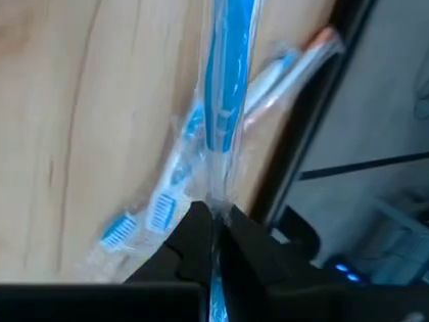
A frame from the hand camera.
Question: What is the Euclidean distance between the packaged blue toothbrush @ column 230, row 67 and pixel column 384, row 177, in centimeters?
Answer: 332.4cm.

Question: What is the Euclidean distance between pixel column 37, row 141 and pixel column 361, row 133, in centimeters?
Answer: 248.6cm.

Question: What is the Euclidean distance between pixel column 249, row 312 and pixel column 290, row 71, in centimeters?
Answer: 19.4cm.

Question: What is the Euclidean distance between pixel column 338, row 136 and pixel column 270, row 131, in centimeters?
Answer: 210.6cm.

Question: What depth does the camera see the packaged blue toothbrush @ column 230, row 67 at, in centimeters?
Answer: 10.0cm.

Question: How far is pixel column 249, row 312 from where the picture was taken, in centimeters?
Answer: 7.0cm.

